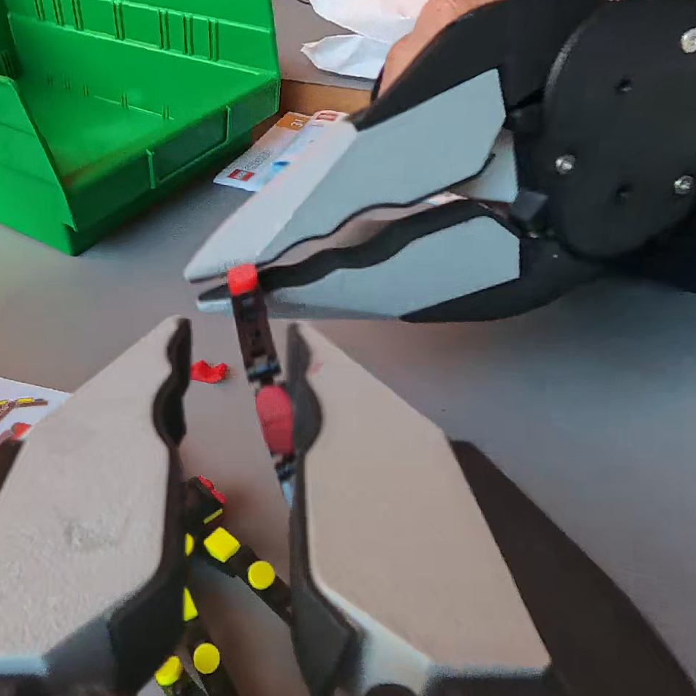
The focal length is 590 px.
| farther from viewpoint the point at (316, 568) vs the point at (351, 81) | point at (351, 81) |
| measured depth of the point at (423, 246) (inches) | 7.4 |
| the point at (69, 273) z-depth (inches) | 12.3 |
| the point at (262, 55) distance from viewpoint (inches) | 16.3 |
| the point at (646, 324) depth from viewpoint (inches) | 13.2 |
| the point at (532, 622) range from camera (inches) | 2.8 |
